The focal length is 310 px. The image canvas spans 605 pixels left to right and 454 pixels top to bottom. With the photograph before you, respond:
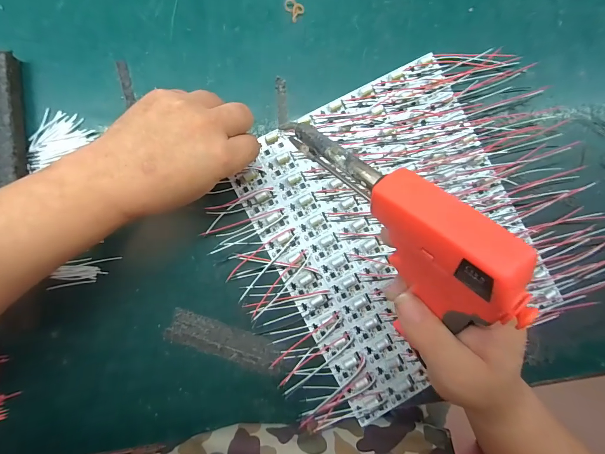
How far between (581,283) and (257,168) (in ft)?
1.153

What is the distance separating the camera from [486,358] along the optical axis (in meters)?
0.190

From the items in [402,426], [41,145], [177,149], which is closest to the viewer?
[177,149]

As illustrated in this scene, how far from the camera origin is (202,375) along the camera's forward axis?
11.70 inches

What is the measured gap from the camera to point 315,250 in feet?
1.003

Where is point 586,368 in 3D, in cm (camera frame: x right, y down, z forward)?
(29.7, 14.8, 33.1)

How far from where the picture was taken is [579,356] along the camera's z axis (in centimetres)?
33.0

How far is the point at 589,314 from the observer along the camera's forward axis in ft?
1.086

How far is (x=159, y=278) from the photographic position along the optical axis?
0.293m

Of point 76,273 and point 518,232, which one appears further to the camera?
point 518,232

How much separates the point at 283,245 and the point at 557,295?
286 mm

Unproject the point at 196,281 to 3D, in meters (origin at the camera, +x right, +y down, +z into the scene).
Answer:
(-0.099, 0.051, 0.296)

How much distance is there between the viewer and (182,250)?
29.6 cm

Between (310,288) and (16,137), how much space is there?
0.960 feet

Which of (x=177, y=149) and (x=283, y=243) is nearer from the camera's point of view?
(x=177, y=149)

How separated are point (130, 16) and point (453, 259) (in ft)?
1.144

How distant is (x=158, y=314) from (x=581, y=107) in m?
0.484

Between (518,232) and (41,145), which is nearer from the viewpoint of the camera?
(41,145)

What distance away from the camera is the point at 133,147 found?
20.6 cm

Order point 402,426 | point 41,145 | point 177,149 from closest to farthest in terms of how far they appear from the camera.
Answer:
1. point 177,149
2. point 41,145
3. point 402,426

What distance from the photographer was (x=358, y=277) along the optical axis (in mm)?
309

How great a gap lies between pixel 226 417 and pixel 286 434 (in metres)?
0.059

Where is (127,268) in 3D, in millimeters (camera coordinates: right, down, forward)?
(-161, 38, 291)
